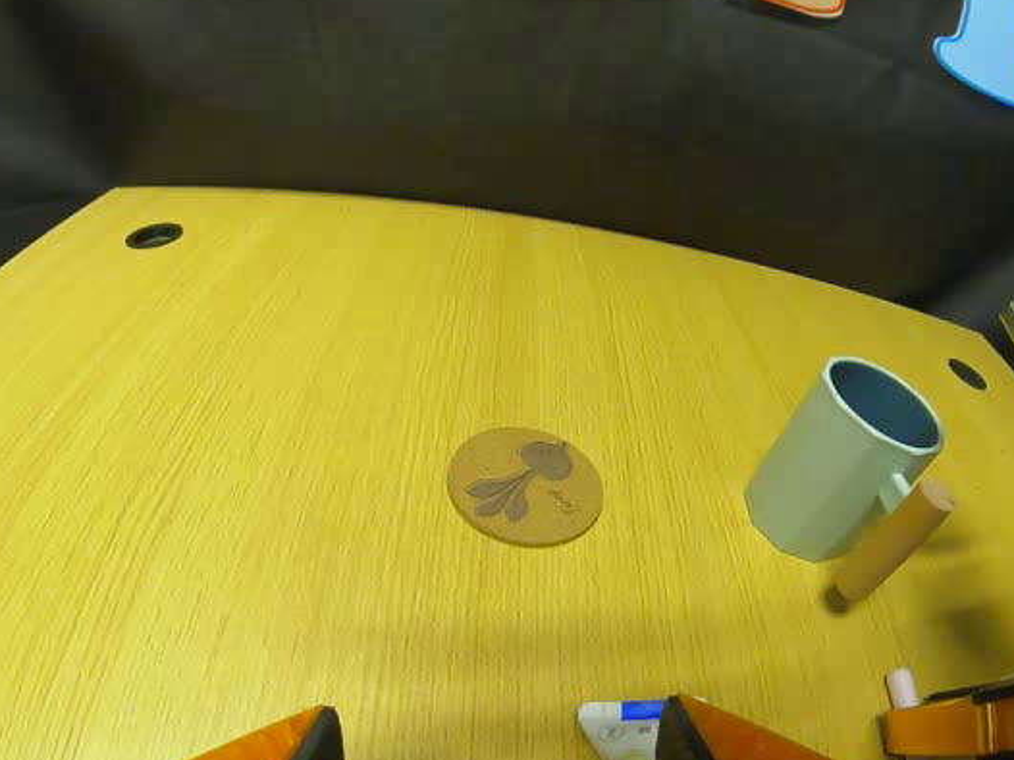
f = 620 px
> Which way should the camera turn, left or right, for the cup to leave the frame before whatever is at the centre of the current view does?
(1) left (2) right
(1) left
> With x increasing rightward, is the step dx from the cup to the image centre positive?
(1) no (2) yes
(1) no
